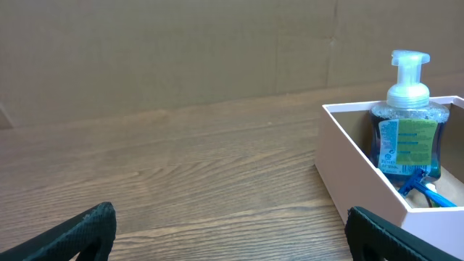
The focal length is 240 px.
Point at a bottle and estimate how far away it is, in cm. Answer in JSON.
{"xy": [409, 119], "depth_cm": 28.1}
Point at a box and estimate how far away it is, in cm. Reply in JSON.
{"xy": [358, 185], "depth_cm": 24.0}
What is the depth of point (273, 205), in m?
0.312
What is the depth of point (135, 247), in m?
0.272
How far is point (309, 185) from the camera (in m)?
0.337
